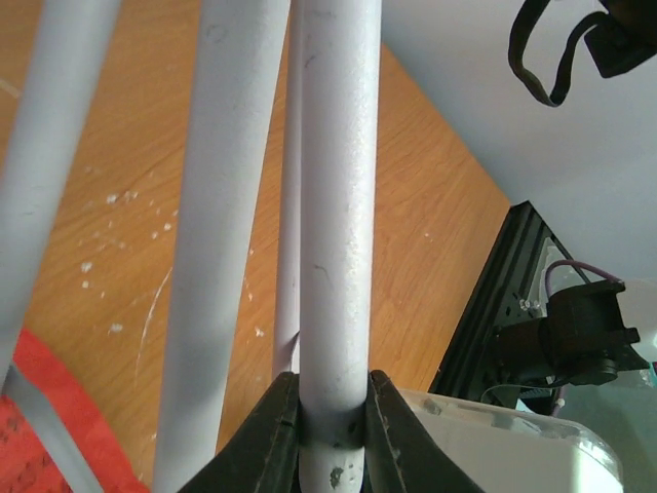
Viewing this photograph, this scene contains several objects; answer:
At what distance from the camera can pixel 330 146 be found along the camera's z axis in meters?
0.061

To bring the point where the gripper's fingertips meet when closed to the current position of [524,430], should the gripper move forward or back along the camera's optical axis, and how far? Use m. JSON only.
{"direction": "forward", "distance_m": 0.099}

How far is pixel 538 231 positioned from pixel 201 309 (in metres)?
0.693

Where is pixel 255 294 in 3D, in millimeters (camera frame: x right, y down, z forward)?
(-58, 39, 335)

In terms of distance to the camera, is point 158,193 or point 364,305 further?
point 158,193

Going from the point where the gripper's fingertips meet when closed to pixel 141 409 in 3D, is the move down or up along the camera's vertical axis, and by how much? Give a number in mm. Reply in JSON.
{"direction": "down", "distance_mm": 70}

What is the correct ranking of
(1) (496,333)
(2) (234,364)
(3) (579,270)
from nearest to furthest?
1. (2) (234,364)
2. (1) (496,333)
3. (3) (579,270)

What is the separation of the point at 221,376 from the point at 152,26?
0.397 m

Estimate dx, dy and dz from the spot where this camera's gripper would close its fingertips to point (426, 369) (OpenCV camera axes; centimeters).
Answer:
(10.3, 9.0, 31.8)

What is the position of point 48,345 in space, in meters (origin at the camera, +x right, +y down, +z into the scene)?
(-0.169, 0.060, 0.243)

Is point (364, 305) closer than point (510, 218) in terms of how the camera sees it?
Yes

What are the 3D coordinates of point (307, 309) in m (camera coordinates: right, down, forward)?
(-0.003, 0.011, 0.069)

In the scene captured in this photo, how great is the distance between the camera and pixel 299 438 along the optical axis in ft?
0.248

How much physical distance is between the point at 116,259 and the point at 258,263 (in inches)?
4.37

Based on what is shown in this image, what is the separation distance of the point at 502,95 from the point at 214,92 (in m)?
0.638

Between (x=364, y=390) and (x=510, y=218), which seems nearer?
(x=364, y=390)

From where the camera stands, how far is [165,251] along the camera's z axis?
306 mm

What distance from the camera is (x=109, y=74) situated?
0.334 m

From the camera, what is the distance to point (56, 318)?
0.251 m

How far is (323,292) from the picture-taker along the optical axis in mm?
67

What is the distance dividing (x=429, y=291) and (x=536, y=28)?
1.299 ft

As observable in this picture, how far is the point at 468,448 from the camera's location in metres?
0.202

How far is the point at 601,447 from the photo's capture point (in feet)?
0.592

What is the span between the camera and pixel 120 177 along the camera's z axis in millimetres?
308

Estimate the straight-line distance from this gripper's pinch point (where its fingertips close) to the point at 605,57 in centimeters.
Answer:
18.8

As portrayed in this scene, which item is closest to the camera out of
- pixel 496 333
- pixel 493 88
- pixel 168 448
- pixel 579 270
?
pixel 168 448

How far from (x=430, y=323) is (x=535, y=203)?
37.3cm
